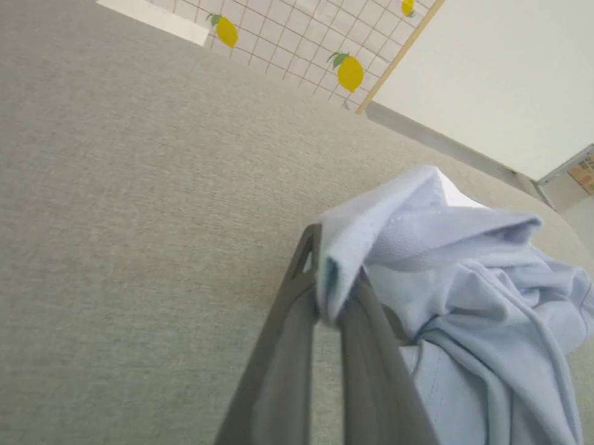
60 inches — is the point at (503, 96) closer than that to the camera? yes
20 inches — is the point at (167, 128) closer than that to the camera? yes
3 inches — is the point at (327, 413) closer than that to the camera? no
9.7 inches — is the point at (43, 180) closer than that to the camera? yes
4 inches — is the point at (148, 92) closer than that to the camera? no
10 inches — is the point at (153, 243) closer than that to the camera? yes
